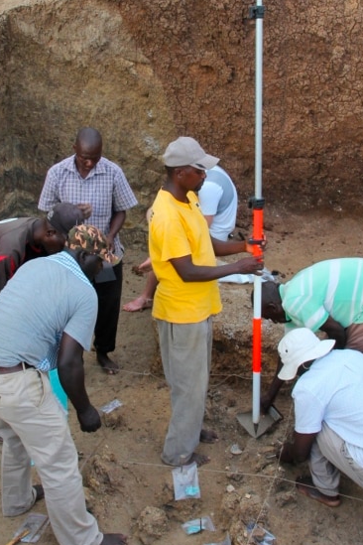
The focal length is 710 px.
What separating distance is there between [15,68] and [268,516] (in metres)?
4.44

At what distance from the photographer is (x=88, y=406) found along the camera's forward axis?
3210 millimetres

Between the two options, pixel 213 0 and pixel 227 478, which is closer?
pixel 227 478

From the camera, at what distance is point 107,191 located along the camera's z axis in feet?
14.9

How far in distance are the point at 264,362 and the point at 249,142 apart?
2077 mm

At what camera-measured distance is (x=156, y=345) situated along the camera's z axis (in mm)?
4905

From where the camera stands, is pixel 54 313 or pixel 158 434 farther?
pixel 158 434

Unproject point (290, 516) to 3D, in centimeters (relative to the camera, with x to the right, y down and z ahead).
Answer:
(52, 115, 355)

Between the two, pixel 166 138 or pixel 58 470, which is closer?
pixel 58 470

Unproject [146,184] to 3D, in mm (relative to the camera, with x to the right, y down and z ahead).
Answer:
(-309, -774, 6170)

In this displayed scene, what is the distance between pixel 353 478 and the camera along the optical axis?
3.36 m

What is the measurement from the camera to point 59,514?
3.27 meters

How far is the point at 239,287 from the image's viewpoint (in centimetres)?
495

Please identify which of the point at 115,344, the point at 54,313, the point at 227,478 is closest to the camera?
the point at 54,313

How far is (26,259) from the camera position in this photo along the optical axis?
3.53 meters

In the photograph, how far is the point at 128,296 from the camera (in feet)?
19.2

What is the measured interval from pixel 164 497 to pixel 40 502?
0.65 m

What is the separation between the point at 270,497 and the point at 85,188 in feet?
6.93

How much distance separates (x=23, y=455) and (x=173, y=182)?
1496 mm

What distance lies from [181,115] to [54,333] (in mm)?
3301

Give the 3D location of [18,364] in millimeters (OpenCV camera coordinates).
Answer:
(-684, 381, 3022)

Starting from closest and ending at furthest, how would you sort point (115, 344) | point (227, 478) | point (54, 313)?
point (54, 313) < point (227, 478) < point (115, 344)

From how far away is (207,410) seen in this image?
4.38 meters
